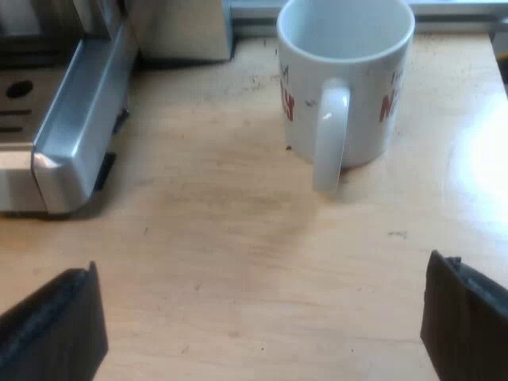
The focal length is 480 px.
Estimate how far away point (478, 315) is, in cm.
8.9
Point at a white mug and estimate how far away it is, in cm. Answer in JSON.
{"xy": [343, 49], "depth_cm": 34.5}
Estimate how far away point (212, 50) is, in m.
0.416
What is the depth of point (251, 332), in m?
0.274
